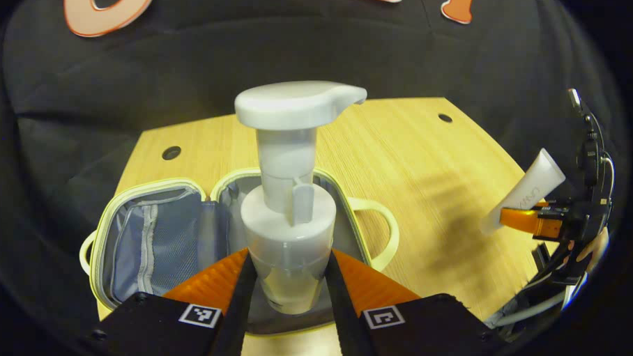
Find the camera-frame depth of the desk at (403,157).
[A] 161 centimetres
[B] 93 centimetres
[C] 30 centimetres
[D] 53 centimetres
[D]

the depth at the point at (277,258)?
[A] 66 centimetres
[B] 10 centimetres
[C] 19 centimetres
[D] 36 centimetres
[B]

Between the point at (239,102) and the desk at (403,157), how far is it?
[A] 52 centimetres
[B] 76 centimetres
[A]

